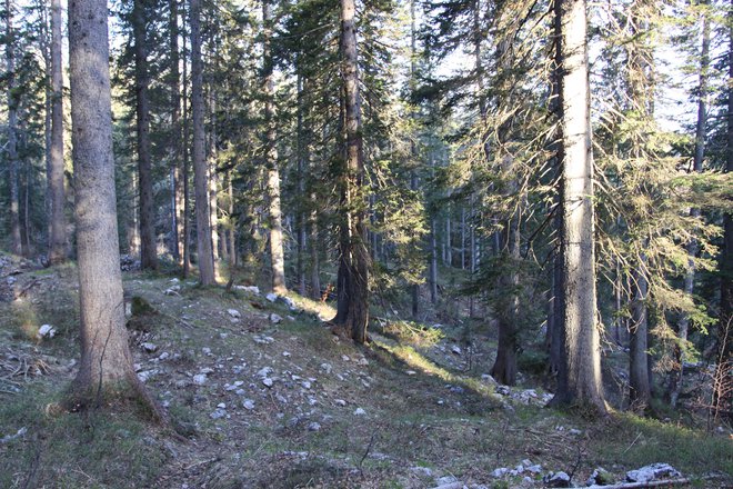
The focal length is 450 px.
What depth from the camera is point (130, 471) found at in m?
4.60

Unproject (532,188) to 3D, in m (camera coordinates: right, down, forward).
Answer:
(3.17, -1.07, 8.56)

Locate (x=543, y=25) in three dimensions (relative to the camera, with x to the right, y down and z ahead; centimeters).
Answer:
(368, -455, 930)

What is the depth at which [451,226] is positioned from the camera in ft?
158

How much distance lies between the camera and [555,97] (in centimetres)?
844

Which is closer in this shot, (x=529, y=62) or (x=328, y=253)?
(x=529, y=62)

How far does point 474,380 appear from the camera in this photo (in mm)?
12273

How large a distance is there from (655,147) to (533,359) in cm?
1255

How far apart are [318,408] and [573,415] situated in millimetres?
4547

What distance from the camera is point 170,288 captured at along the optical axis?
46.6 feet

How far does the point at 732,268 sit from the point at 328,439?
12.7m

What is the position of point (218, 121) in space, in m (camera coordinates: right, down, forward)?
(-5.53, -4.57, 16.70)

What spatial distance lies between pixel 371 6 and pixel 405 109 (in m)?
3.04

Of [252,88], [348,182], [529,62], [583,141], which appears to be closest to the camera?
[583,141]

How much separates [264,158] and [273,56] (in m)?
3.28

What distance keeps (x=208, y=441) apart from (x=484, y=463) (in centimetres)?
369

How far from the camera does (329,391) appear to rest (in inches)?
371

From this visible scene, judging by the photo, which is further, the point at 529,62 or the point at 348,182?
the point at 348,182

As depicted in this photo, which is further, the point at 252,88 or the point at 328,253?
the point at 252,88

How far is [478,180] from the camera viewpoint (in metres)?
8.70

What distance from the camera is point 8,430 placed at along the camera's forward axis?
5172mm

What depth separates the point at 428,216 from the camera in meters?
12.5

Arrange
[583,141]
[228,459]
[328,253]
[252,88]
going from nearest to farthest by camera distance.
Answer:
[228,459], [583,141], [328,253], [252,88]
